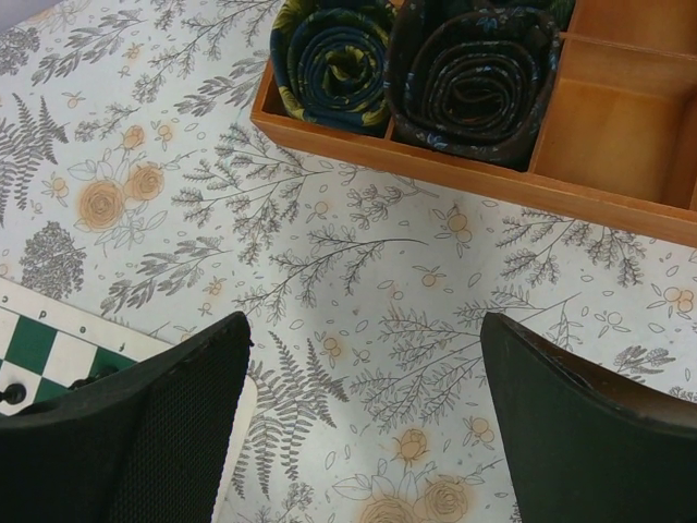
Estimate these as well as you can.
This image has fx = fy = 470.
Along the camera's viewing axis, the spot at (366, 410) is 0.31 m out.
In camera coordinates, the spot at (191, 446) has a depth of 0.10 m.
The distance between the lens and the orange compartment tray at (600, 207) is 0.26 m.
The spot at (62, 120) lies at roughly 0.39 m from the camera.
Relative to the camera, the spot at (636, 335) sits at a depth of 0.28 m.
